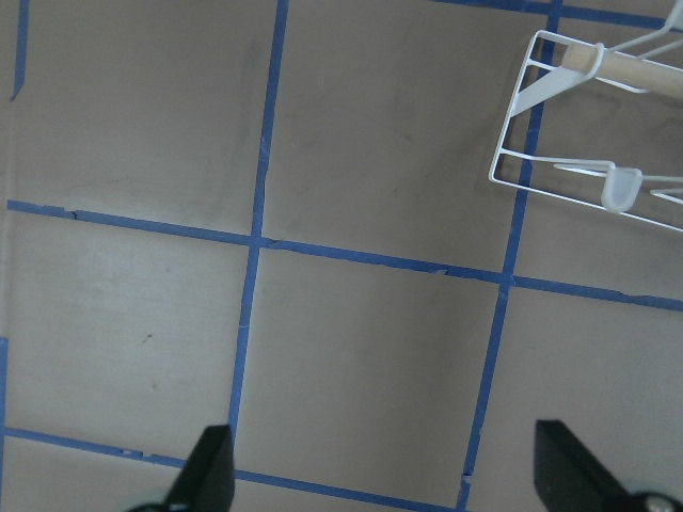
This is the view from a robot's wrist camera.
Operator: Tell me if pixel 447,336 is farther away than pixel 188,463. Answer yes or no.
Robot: Yes
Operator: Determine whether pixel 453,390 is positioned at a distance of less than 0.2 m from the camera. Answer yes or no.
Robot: No
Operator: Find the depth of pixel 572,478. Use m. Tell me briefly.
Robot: Pixel 572,478 appears at a camera distance of 0.120 m.
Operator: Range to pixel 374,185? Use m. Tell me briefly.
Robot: The camera is separated from pixel 374,185 by 0.459 m.
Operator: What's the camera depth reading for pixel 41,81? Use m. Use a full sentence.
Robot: From the look of it, pixel 41,81 is 0.471 m from the camera.
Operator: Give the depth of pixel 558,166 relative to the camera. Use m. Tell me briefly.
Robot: The z-distance from the camera to pixel 558,166 is 0.439 m.
